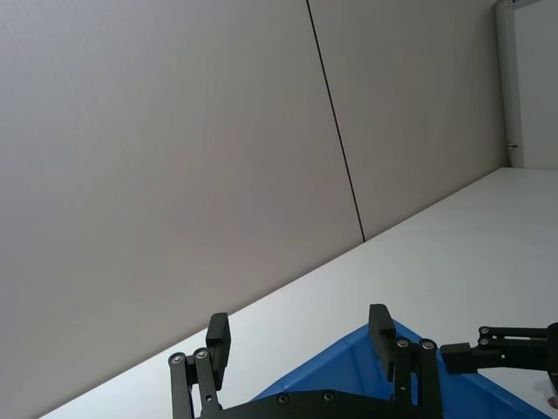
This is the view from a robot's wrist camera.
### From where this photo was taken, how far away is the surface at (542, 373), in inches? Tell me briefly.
Along the camera's viewing axis, the surface at (542, 373) is 12.6 in out.

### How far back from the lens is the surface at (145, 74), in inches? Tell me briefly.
The estimated depth of the surface at (145, 74) from the camera is 17.4 in.

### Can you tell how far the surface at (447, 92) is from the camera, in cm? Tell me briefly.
The distance between the lens and the surface at (447, 92) is 68.2 cm.

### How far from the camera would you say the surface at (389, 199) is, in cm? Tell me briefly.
The distance between the lens and the surface at (389, 199) is 66.4 cm.

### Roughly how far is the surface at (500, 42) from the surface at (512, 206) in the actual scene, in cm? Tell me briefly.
The 3D distance between the surface at (500, 42) and the surface at (512, 206) comes to 34.7 cm.

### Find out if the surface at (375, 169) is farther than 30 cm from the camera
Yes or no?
Yes

